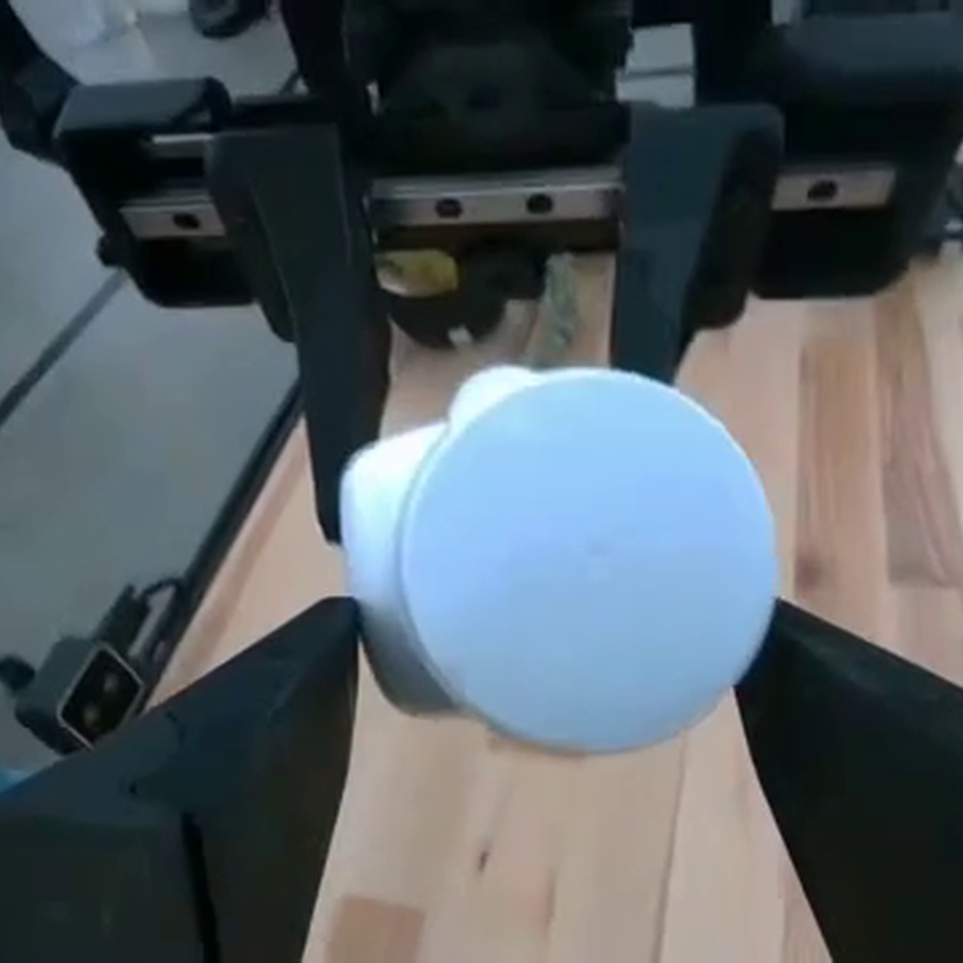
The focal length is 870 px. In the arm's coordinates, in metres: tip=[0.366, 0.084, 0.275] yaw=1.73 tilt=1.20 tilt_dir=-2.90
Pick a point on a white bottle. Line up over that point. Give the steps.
White bottle: pixel (557, 525)
Going straight down, the gripper lands at: (559, 639)
Error right in the image ≈ 0.002 m
Error up in the image ≈ -0.006 m (as if seen from straight overhead; perspective puts the point's pixel above the landing spot)
Image right, in the arm's axes = (cos(yaw), sin(yaw)) = (cos(1.73), sin(1.73)) = (-0.159, 0.987)
Image up, in the arm's axes = (-sin(yaw), cos(yaw)) = (-0.987, -0.159)
Move = error right · image right + error up · image up = 0.002 · (-0.159, 0.987) + (-0.006) · (-0.987, -0.159) = (0.006, 0.003) m
New position = tip + move = (0.366, 0.084) + (0.006, 0.003) = (0.372, 0.087) m
Distance to move = √(0.006² + 0.003²) = 0.007 m
Lined up before moving (within 0.02 m)? 0.007 < 0.02, so yes
